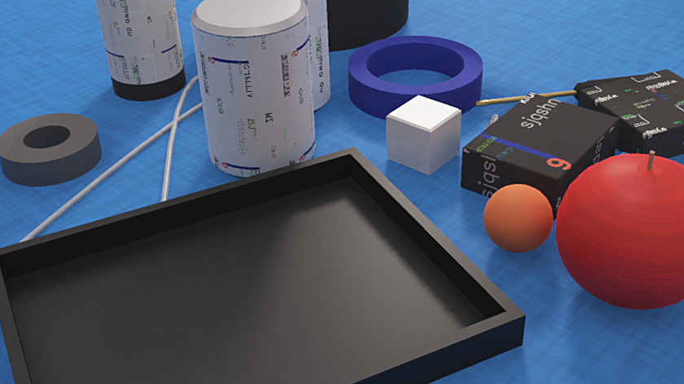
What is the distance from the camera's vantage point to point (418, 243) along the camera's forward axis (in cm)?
51.0

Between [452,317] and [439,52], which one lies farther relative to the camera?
[439,52]

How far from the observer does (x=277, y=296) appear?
0.479 m

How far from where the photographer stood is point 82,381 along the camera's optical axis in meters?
0.431

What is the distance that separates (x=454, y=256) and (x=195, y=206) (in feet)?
0.541

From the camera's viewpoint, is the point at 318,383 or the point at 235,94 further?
the point at 235,94

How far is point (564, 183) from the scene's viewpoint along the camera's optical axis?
0.526 m

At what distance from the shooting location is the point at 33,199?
1.881 feet

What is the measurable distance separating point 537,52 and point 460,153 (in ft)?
0.593

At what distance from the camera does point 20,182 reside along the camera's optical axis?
587 millimetres

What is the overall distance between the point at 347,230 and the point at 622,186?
169mm

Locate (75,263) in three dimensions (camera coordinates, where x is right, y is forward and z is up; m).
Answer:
(-0.157, 0.510, -0.042)

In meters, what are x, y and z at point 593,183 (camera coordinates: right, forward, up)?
(0.128, 0.442, 0.005)

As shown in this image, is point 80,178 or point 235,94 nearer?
point 235,94

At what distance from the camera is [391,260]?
1.649 feet

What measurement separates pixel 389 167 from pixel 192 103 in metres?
0.181

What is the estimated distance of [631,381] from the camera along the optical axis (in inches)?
16.63
